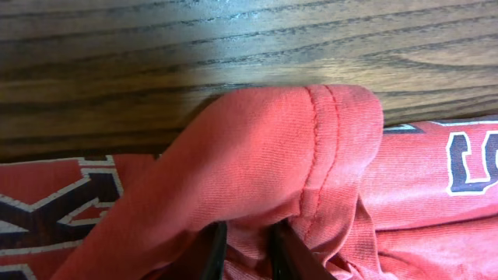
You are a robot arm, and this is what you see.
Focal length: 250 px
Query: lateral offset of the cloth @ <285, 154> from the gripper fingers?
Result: right 1.3 cm
